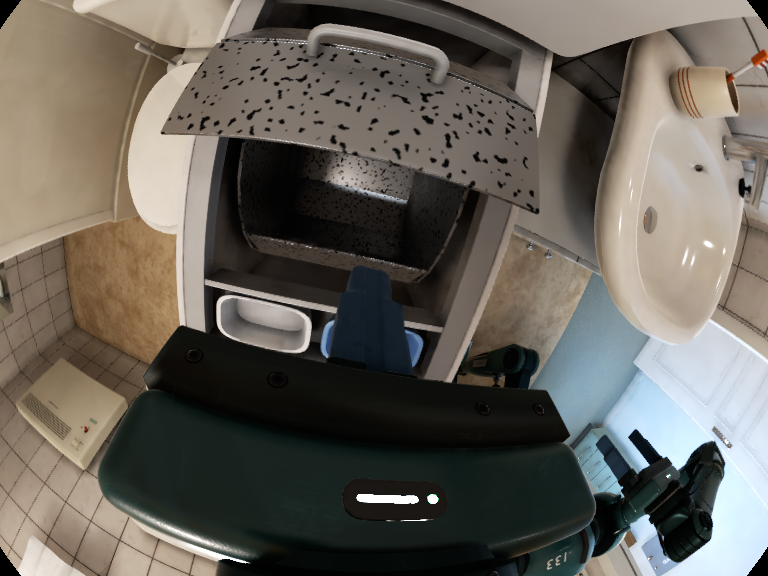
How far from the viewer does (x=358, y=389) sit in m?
0.060

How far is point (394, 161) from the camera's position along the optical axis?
0.165 meters

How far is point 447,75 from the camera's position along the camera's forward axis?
0.583 ft

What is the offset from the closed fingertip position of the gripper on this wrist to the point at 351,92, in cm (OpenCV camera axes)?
(-1.4, -13.5, 1.0)

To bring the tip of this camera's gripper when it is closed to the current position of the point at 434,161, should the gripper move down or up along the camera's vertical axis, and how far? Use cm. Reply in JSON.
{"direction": "up", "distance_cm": 8.1}

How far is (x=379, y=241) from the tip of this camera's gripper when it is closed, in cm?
55.1

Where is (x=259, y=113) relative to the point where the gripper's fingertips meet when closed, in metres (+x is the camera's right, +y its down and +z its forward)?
(-0.075, -0.116, -0.002)

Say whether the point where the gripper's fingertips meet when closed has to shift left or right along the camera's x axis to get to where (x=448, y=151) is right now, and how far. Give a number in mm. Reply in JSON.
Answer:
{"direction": "right", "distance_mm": 53}

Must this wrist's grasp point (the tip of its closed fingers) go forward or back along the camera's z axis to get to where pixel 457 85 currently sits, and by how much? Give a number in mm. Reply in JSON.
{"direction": "forward", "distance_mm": 26}

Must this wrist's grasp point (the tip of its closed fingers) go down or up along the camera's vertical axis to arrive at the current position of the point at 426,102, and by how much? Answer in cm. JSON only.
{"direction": "up", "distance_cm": 13.4}

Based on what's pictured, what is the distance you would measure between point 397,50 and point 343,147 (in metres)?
0.145

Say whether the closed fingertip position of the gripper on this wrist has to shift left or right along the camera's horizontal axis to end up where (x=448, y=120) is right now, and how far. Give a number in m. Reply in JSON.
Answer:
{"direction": "right", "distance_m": 0.056}

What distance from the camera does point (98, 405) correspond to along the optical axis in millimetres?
724

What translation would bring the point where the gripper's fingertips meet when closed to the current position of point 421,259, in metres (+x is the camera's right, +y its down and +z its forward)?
(0.077, -0.049, 0.349)

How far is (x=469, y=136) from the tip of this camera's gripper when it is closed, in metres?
0.132

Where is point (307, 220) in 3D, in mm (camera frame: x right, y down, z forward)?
(-193, -171, 674)

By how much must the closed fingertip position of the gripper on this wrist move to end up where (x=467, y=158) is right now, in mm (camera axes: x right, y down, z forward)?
(67, -88, 22)

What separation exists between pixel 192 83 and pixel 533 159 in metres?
0.281

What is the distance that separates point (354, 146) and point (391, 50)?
0.130 m

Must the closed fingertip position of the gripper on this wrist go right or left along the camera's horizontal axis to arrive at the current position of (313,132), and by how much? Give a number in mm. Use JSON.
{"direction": "left", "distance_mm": 36}
